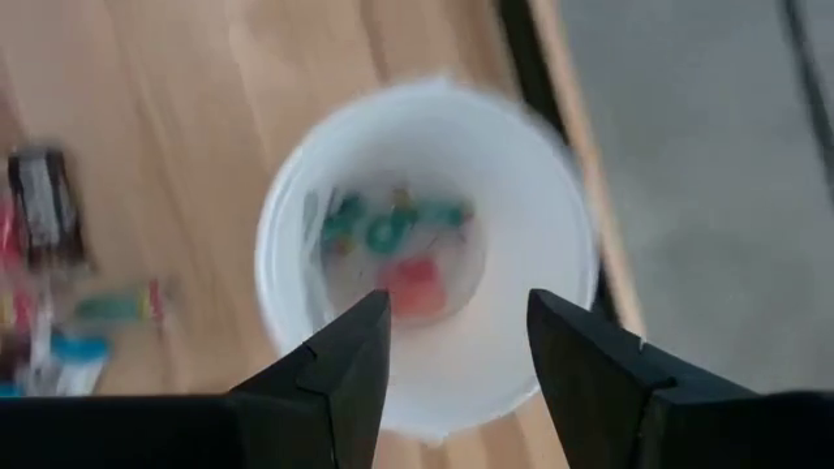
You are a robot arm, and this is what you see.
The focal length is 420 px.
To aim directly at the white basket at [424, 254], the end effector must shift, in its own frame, down.
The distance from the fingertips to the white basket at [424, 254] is 17.6 cm.
